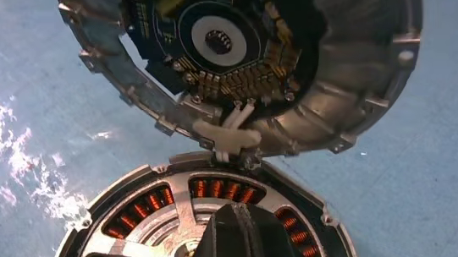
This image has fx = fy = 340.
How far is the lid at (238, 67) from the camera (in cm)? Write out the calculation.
Physical size ≈ 8.3 cm
Opposite edges: (88, 67), (413, 67)
Size in pixels = 413 - 88 = 325 px
Distance = focal length × physical size / size in pixels = 340 × 8.3 / 325 = 8.7 cm
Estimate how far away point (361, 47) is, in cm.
7.0
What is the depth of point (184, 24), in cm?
9.3
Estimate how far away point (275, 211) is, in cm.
11.2
